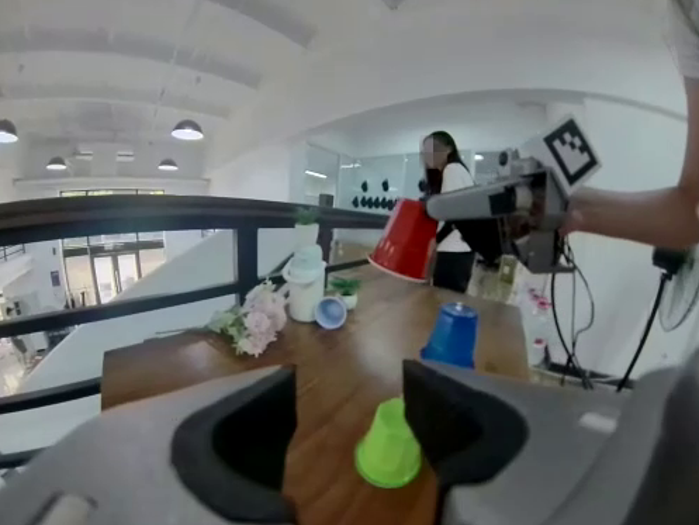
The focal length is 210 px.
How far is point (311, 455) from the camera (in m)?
0.186
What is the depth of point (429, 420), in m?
0.063
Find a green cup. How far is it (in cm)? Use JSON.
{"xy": [395, 446], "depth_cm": 15.1}
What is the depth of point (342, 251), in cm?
431.9
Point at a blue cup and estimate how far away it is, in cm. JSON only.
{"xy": [452, 342], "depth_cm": 22.7}
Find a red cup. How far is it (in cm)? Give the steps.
Pixel: (401, 252)
Opposite edges: (386, 228), (430, 250)
Apparent size = sqrt((430 - 386)^2 + (250 - 228)^2) = 49 px
True size: about 5.3 cm
Distance from the camera = focal length * true size / apparent size = 210 * 5.3 / 49 = 22.7 cm
